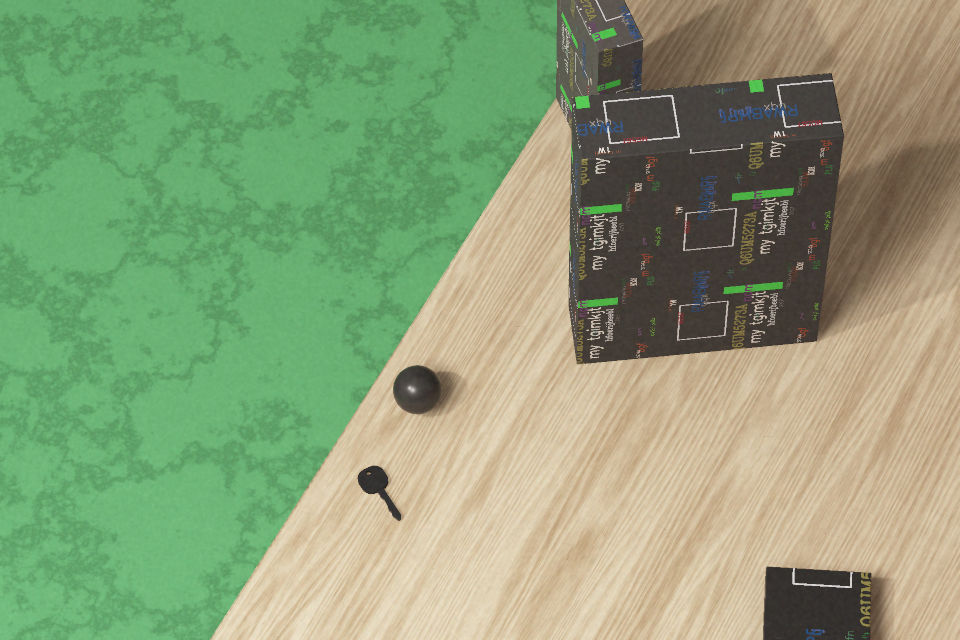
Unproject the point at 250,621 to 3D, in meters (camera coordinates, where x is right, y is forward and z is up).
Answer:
(-0.179, 2.754, -0.236)

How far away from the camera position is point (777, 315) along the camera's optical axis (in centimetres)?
284.3

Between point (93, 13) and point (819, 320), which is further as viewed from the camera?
point (93, 13)

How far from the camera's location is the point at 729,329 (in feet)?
9.363

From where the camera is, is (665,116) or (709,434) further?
(709,434)

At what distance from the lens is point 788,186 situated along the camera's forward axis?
2.687 m

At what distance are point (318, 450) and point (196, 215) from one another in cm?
32.3

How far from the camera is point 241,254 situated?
12.301 ft

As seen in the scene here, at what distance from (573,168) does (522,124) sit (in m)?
1.127

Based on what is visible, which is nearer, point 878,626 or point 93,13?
point 878,626

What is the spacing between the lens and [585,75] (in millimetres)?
2886

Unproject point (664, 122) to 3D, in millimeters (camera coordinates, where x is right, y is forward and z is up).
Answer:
(139, 2645, 148)

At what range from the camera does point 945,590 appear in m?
2.761

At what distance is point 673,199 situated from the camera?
268.5 centimetres

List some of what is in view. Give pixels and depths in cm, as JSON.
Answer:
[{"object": "key", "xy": [377, 486], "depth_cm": 281.3}, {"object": "box", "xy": [701, 216], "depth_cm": 270.9}]

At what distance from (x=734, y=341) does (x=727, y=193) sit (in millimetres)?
217

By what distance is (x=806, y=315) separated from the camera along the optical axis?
284.8 cm

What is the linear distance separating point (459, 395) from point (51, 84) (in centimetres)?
115.3
